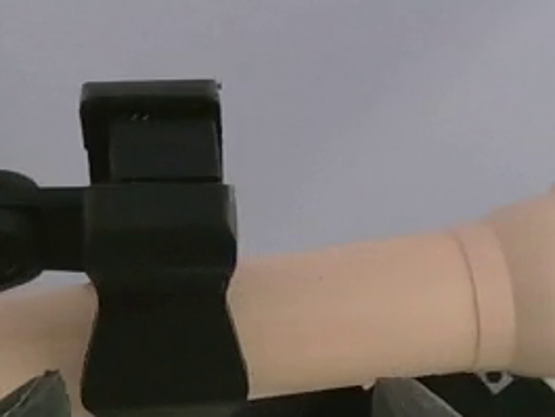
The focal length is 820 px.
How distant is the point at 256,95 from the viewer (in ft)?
2.534

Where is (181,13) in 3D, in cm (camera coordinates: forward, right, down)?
(76.4, -8.8, -17.5)

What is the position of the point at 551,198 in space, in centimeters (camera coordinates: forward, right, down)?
(20.1, 6.6, -0.2)

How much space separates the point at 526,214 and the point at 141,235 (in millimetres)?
95

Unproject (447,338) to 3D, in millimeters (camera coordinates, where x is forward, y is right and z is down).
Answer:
(187, 39, 30)

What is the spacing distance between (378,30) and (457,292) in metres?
0.598

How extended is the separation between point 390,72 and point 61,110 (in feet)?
1.007

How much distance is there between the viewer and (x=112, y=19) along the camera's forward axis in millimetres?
765

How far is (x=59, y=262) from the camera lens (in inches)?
6.64

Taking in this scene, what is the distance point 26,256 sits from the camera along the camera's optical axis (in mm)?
164

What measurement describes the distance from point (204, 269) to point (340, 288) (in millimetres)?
41

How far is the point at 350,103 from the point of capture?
0.769 meters

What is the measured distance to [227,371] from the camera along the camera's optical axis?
0.169 m

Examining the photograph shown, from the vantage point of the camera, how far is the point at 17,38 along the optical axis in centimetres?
76.9

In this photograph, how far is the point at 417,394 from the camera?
0.419 feet

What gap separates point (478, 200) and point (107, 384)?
65.2cm

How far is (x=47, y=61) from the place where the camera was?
77.2cm

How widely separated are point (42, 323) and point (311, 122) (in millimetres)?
597
